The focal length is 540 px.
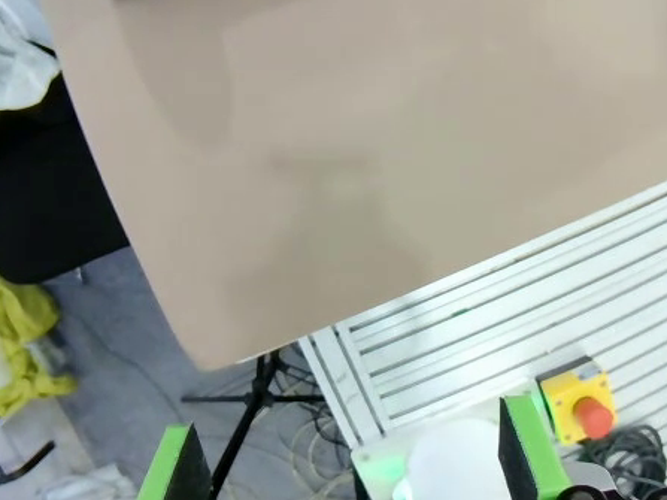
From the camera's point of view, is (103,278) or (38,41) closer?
(38,41)

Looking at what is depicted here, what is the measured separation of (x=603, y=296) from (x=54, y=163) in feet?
3.219

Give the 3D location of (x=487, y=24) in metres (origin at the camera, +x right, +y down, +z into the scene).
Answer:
(0.130, -0.194, 0.425)

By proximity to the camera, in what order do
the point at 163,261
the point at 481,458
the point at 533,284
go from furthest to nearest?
1. the point at 533,284
2. the point at 481,458
3. the point at 163,261

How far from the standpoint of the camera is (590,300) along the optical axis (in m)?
0.596

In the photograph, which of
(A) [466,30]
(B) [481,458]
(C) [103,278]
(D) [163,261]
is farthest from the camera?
(C) [103,278]

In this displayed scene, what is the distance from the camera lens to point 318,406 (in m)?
1.436

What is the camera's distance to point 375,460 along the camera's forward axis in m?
0.624

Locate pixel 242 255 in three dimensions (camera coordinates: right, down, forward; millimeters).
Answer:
(-79, 5, 467)

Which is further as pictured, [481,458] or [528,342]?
[528,342]

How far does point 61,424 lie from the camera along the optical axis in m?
1.515

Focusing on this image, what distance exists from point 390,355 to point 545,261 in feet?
0.693

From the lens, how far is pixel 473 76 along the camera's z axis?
1.421 feet

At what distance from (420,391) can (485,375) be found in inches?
3.19

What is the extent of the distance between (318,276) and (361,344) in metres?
0.180

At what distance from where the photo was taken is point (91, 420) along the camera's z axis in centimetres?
149.8

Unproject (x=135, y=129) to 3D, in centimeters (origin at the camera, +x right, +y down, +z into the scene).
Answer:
(-17.7, -10.8, 45.4)

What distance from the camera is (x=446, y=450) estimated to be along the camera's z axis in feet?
1.892

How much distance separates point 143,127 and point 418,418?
448 mm

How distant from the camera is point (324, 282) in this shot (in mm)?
468

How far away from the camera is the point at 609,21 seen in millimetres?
417

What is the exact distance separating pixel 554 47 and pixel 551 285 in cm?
28.6
